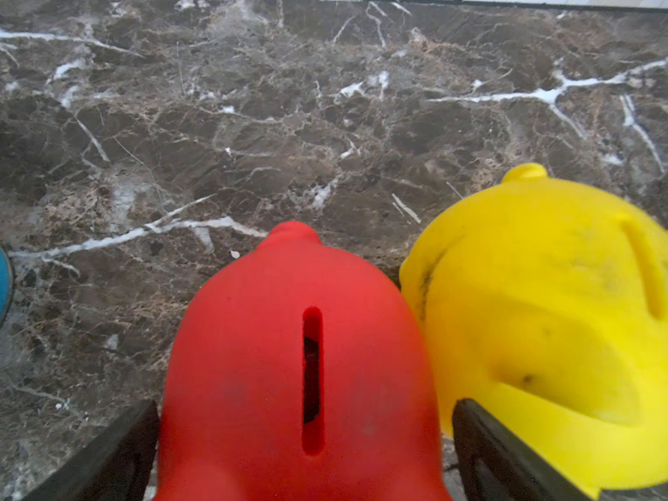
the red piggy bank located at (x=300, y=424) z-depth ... 7.5 centimetres
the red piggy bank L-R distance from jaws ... left by 0.1 centimetres
